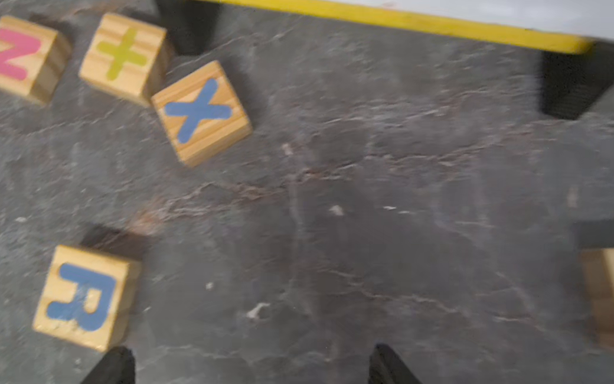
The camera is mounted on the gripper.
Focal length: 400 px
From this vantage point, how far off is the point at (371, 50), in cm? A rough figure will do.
17 centimeters
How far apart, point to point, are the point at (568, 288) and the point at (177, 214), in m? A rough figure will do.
0.15 meters
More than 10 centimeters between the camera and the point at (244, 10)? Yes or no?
yes
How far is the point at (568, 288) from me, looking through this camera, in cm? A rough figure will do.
16 centimeters
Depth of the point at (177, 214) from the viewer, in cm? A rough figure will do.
16 centimeters
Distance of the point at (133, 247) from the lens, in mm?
155 millimeters
